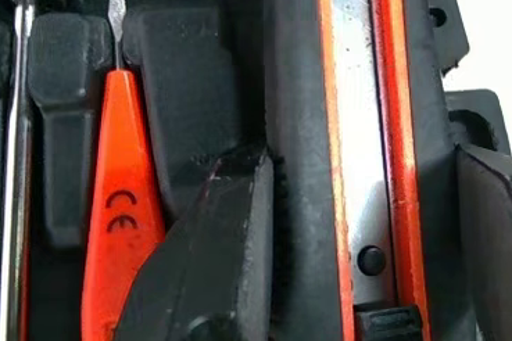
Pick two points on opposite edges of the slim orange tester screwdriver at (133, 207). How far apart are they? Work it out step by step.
Physical size ≈ 1.4 cm
Edges: (91, 204), (162, 210)
Size in the image = √((162 - 91)² + (210 - 204)²) = 71 px
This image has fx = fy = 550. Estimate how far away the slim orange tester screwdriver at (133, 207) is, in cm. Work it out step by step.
Depth = focal length × physical size / size in the image = 550 × 1.4 / 71 = 10.8 cm
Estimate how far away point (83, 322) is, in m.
0.098
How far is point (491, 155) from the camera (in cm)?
9.8
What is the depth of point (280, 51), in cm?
10.5
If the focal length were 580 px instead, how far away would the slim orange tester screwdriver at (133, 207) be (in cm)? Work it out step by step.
Depth = focal length × physical size / size in the image = 580 × 1.4 / 71 = 11.4 cm
